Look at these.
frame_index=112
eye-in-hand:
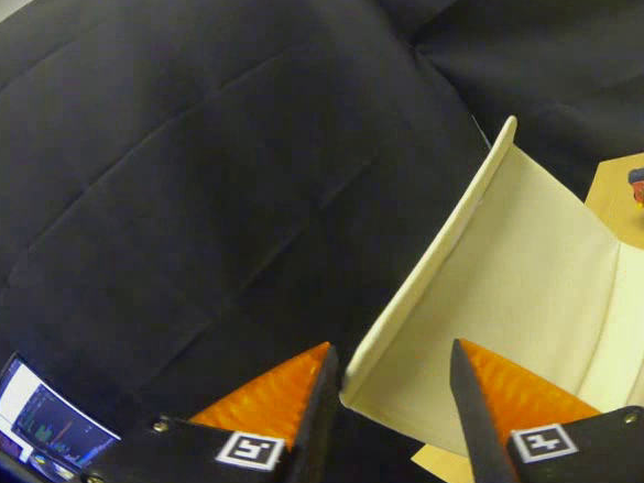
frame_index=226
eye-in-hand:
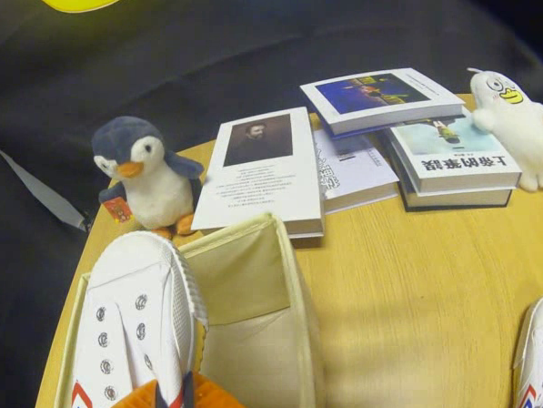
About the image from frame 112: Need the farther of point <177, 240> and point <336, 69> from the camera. Point <336, 69>
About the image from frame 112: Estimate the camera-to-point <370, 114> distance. 73.6cm
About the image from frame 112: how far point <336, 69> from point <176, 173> 42.1cm
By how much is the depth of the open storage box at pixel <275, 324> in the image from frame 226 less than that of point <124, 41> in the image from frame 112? 20.7cm
